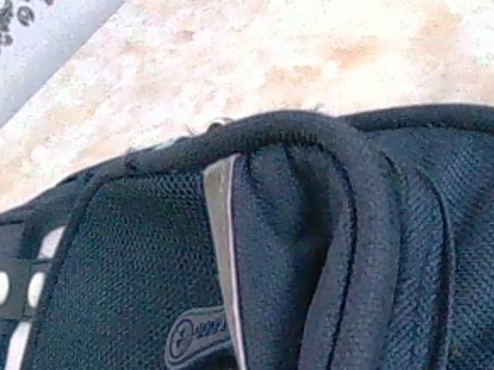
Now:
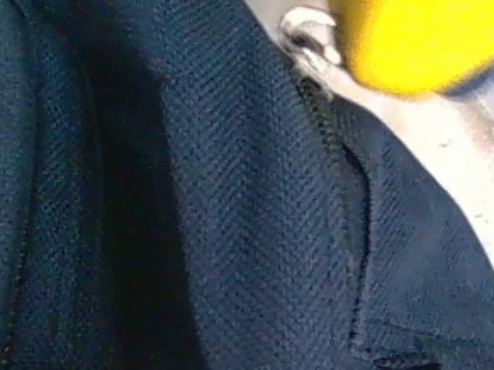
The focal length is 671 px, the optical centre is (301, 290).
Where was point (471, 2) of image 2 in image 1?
out of view
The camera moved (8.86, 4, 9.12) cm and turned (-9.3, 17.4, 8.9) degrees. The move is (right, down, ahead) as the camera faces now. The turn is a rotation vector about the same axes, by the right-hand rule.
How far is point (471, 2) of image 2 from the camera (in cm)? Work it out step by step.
In image 1: out of view, so can't triangulate
Depth ≈ 9.2 cm
